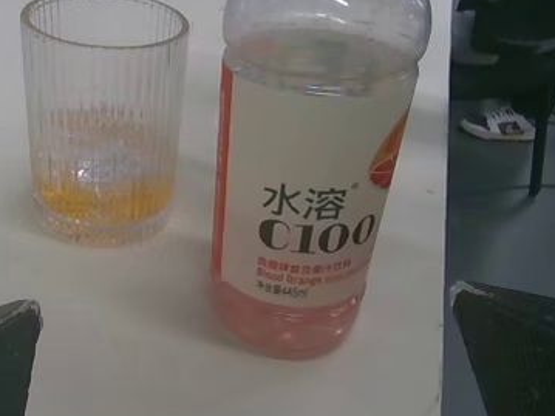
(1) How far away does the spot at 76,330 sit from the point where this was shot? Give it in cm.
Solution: 23.0 cm
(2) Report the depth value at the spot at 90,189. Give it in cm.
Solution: 25.8 cm
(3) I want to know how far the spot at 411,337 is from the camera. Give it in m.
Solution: 0.262 m
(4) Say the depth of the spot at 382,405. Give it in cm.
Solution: 22.9 cm
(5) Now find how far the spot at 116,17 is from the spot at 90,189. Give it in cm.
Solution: 8.0 cm
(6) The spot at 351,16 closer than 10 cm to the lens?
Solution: Nope
